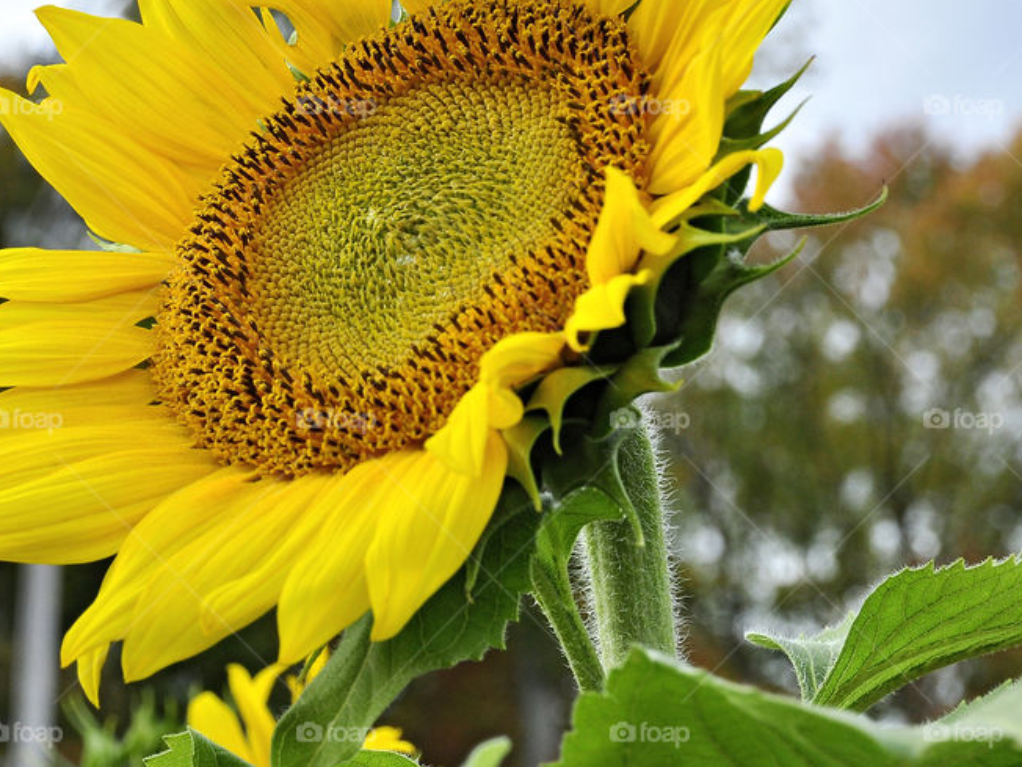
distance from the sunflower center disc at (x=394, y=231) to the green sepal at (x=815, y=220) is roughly 10.0 cm
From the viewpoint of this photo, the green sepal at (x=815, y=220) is 41.6 cm away.
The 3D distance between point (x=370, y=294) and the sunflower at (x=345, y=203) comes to 3.3 cm.
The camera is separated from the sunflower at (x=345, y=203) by 50.8 cm.
